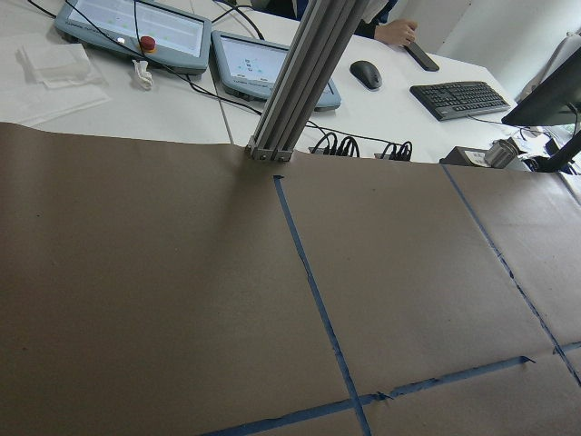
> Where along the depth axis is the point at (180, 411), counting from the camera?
approximately 40.3 centimeters
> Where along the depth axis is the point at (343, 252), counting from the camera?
approximately 61.6 centimeters
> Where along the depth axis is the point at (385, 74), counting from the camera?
approximately 128.8 centimeters
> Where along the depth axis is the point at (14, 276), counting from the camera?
approximately 42.2 centimeters
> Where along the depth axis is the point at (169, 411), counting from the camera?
approximately 40.0 centimeters
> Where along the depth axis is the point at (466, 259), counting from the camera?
approximately 71.4 centimeters
